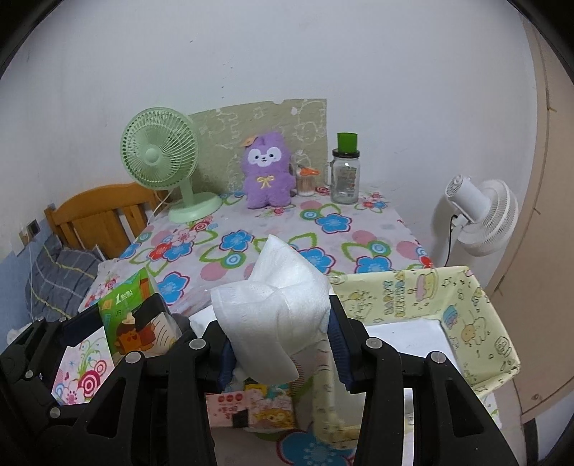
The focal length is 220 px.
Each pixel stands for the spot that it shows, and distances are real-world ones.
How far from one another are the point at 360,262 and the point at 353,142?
303 millimetres

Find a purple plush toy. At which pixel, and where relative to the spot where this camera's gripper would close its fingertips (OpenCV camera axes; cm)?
(267,171), offset (-4.8, -22.9, 42.3)

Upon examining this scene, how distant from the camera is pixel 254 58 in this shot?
460 millimetres

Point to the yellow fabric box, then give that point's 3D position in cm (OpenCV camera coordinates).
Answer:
[466,323], at (22.2, 9.5, 19.0)

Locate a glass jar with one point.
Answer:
[344, 179]

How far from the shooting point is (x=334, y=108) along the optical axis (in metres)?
0.55

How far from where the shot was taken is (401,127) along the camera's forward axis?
556 millimetres

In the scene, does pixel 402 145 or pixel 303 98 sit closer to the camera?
pixel 303 98

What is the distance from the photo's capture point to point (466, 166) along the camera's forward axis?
590 millimetres

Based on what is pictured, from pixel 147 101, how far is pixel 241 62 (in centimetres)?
34.0

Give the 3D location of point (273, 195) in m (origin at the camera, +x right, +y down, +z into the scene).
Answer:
(-0.030, -0.131, 0.565)

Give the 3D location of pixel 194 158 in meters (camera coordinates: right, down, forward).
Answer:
(-0.215, -0.207, 0.464)

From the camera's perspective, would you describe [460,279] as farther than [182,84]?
No

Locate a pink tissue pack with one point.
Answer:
[251,408]

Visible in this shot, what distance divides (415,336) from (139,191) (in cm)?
88.0

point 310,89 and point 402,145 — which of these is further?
point 402,145

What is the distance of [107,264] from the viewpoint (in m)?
0.59

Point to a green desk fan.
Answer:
[161,161]

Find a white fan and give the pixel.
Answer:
(481,215)

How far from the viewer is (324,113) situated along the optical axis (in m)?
0.56

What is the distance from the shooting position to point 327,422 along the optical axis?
0.11 meters

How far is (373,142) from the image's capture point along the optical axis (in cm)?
59.8

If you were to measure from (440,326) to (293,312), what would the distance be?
26.6 centimetres
